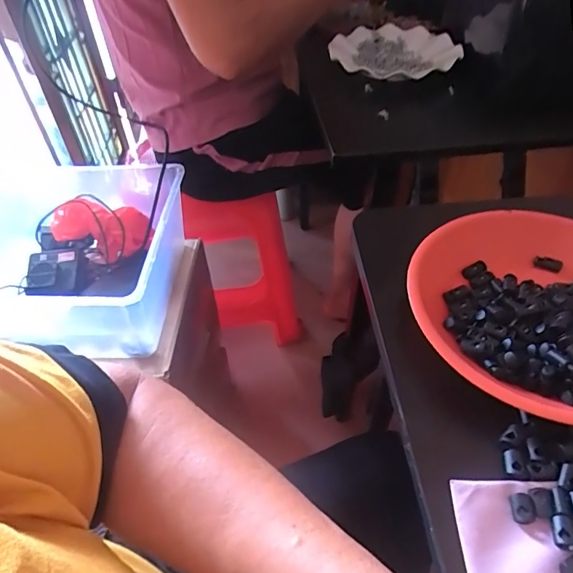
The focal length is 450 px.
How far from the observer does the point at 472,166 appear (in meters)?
0.656

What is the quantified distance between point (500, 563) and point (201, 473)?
16.4cm

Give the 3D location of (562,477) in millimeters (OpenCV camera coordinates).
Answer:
(155, 107, 254)

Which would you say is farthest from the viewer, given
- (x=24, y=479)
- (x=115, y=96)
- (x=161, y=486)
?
(x=115, y=96)

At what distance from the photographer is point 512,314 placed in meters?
0.323

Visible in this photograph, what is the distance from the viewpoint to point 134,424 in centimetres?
26.9

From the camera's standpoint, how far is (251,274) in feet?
4.709

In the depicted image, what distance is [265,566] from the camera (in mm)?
211

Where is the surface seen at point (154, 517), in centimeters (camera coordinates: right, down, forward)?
(-7.3, 12.8, 24.9)

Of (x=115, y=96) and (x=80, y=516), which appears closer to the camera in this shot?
(x=80, y=516)

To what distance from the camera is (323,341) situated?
1.346 m

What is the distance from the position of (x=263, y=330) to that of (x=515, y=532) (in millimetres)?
912

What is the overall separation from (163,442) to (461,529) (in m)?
0.172

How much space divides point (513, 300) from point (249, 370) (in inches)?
31.89

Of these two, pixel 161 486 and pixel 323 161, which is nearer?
pixel 161 486

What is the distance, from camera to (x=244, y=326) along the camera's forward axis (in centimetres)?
114.9

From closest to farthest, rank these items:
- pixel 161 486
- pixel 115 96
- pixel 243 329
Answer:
pixel 161 486
pixel 243 329
pixel 115 96

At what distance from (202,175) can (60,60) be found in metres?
0.651

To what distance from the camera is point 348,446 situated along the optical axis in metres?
0.539

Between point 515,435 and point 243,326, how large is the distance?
910mm

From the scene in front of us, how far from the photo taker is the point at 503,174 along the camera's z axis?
2.274 ft

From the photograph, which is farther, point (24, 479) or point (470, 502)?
point (470, 502)

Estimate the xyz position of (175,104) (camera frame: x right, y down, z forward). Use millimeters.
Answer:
(-183, -300, 743)
